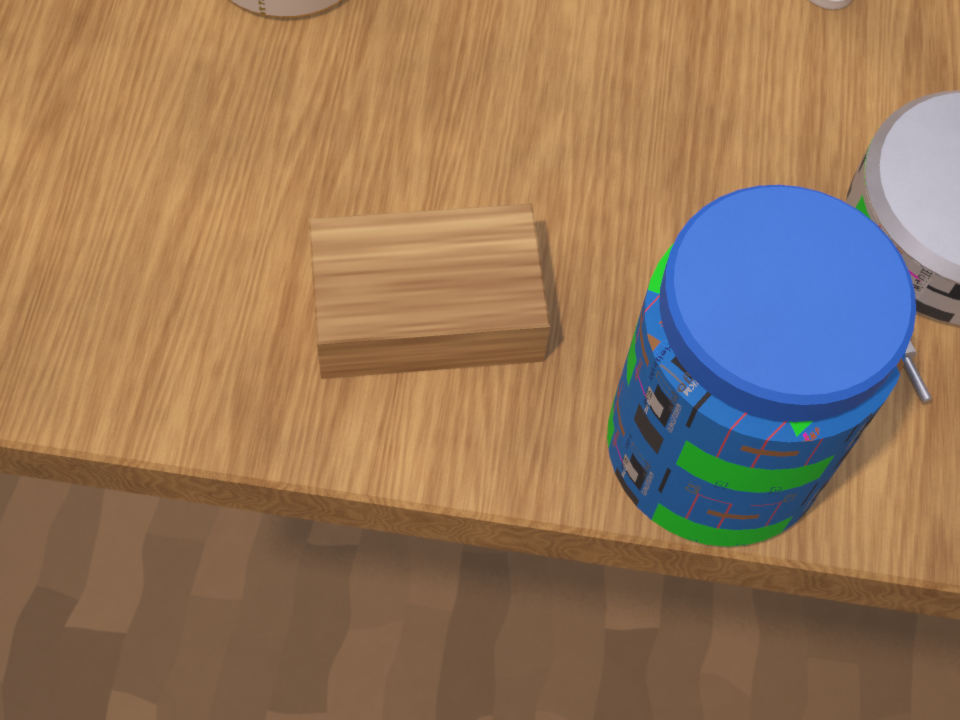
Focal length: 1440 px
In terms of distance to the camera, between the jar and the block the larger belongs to the block.
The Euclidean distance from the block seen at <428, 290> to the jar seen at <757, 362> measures 5.5 inches.
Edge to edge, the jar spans 2.9 inches.
